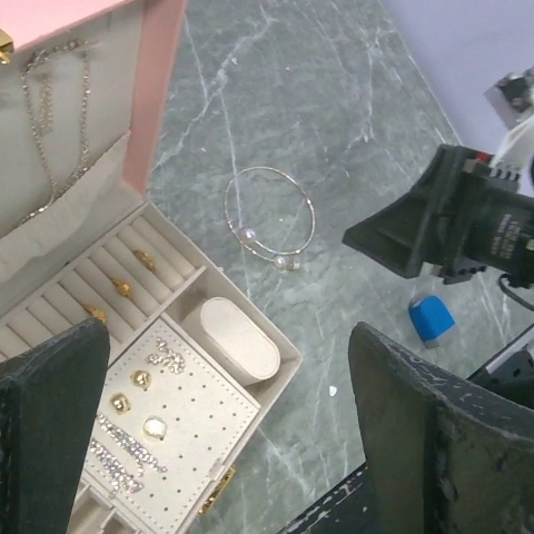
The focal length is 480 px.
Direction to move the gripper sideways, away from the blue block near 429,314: left.
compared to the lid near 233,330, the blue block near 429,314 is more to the right in this shot.
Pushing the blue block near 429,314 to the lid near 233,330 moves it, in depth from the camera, closer
